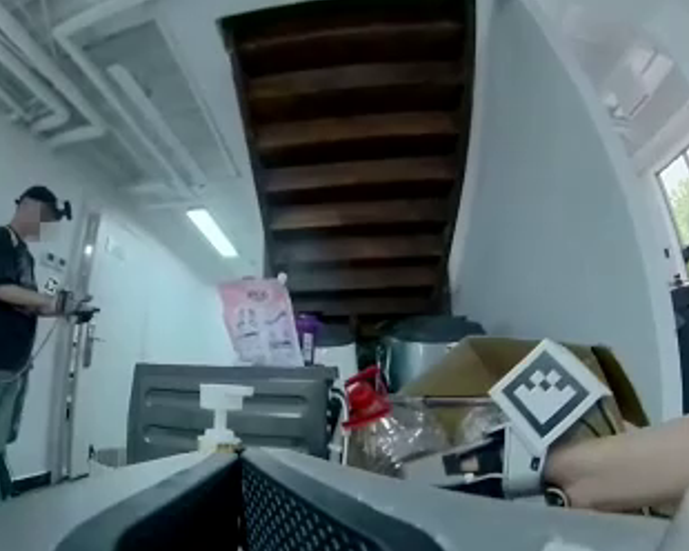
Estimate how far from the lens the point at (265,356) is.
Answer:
It's 804 millimetres away.
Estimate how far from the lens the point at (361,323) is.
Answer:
It's 2791 millimetres away.
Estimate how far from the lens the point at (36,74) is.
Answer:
It's 1129 millimetres away.
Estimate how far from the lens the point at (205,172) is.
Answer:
It's 2814 millimetres away.
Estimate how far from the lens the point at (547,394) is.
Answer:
It's 263 millimetres away.
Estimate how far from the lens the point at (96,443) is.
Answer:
It's 1862 millimetres away.
